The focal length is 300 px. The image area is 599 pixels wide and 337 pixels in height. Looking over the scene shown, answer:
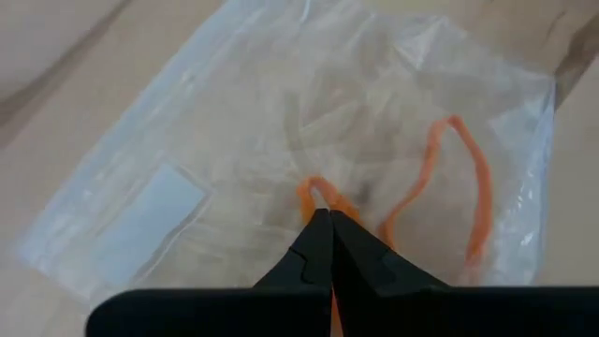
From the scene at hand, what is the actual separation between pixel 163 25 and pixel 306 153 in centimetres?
8.9

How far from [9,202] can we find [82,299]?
0.051m

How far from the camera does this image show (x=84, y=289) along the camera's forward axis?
0.373 feet

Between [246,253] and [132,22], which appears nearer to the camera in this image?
[246,253]

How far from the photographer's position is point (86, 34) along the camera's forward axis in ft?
0.450

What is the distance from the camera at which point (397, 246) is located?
0.116 meters

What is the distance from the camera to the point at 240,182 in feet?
0.391

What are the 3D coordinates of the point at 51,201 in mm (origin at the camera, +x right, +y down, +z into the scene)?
(-101, 12, 121)

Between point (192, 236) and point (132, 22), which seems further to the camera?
point (132, 22)

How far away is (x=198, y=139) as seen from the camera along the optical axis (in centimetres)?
12.3

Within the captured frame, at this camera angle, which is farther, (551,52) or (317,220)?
(551,52)

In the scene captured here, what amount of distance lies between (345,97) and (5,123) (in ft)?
0.479

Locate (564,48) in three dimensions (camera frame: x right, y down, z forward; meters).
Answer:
(0.114, -0.054, 0.131)

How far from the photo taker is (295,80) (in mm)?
128

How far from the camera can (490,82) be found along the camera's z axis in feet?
0.416

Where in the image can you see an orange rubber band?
(322, 198)

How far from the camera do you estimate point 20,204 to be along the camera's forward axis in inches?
4.77

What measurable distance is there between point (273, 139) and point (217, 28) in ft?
0.194
